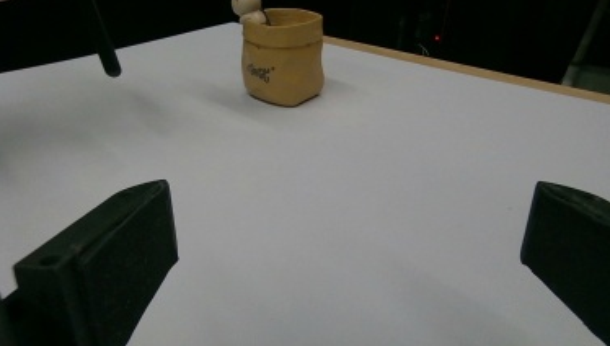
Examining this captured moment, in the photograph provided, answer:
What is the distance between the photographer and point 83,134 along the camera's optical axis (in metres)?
0.316

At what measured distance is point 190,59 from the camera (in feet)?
1.590

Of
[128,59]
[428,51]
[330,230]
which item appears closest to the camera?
[330,230]

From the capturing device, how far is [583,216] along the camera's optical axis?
6.9 cm

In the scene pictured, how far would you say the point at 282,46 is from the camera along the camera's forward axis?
0.318 meters

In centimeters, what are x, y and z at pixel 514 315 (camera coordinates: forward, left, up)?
(15.7, -9.6, -6.5)

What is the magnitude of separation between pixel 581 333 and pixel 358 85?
30.5 cm

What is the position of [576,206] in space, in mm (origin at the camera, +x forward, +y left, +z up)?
(71, -56, -7)

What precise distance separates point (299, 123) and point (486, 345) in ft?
0.750

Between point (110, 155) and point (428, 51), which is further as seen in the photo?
point (428, 51)

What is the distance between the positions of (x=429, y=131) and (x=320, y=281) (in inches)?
7.32

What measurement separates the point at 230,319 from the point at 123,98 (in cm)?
30.4

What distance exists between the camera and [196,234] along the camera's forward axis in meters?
0.211

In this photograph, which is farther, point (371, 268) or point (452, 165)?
point (452, 165)

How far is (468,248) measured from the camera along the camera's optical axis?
192 mm

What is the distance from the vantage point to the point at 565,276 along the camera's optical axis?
7.3cm

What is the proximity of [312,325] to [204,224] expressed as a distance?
95 mm

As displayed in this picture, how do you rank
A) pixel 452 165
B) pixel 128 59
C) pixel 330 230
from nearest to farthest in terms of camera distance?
1. pixel 330 230
2. pixel 452 165
3. pixel 128 59

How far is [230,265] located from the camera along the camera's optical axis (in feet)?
0.624

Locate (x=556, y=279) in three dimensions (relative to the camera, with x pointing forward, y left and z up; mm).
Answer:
(75, -55, -23)

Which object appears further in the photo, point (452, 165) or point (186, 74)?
point (186, 74)

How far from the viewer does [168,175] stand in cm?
26.1

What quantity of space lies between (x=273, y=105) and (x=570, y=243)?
1.022ft
